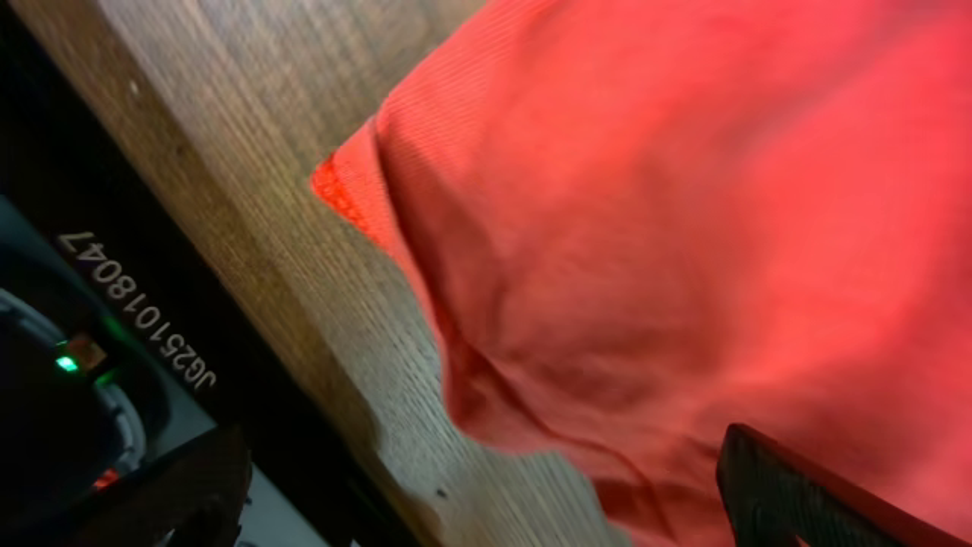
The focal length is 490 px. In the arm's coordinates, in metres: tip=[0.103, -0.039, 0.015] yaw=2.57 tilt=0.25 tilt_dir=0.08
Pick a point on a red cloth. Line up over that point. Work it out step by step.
Red cloth: at (653, 181)
Where the gripper would land: (507, 347)
Offset right in the picture ≈ 0.025 m
Offset up in the picture ≈ 0.044 m
Picture right, in the arm's axes = (cos(yaw), sin(yaw)) = (cos(2.57), sin(2.57)) = (-0.841, 0.541)
Picture up, in the arm's axes = (-sin(yaw), cos(yaw)) = (-0.541, -0.841)
Move = offset right · picture right + offset up · picture up = 0.025 · (-0.841, 0.541) + 0.044 · (-0.541, -0.841) = (-0.045, -0.023) m
Target = tip + move = (0.103, -0.039) + (-0.045, -0.023) = (0.058, -0.062) m
Distance to move = √((-0.045)² + (-0.023)²) = 0.051 m
Lined up before the move (within 0.02 m)? 0.051 ≥ 0.02, so no
